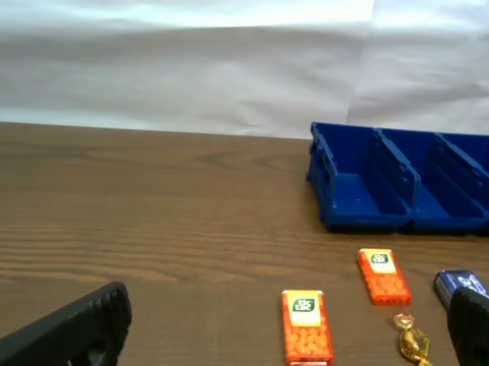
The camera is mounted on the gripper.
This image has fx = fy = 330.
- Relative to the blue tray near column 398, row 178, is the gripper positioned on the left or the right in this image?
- left
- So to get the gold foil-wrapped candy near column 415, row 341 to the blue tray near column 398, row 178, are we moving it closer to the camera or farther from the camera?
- farther
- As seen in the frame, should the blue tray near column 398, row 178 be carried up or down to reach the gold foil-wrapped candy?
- down
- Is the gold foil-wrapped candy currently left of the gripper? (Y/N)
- N
